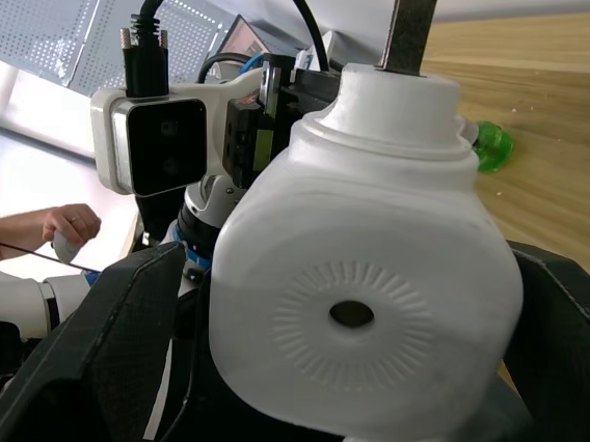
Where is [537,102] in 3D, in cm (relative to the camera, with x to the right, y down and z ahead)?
(22.1, -10.8, 36.1)

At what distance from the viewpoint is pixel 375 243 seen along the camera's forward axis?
0.072 m

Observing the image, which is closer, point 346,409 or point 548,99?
point 346,409

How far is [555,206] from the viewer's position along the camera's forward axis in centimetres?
31.7

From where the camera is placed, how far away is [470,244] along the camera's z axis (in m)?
0.070

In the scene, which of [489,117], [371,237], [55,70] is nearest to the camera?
[371,237]

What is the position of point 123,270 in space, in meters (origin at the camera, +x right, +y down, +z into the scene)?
(-0.034, 0.010, 0.081)

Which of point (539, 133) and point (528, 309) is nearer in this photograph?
point (528, 309)

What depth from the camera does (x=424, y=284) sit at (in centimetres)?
7.4

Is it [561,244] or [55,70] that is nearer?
[561,244]

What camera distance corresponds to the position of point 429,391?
3.15 inches

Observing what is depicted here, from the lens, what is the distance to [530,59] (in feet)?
1.251

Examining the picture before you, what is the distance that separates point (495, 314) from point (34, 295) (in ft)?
1.071

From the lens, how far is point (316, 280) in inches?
3.03

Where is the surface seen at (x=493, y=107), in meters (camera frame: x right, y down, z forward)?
(0.201, -0.115, 0.404)

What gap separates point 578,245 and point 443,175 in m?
0.287

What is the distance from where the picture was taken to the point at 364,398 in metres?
0.083

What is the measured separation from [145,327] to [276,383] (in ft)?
0.095

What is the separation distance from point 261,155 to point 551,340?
142 mm

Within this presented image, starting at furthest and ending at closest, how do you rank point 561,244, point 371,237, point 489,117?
point 489,117 → point 561,244 → point 371,237

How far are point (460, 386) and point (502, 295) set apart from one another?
0.021 metres

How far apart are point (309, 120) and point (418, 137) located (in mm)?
22

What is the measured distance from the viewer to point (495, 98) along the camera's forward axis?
40.4 cm
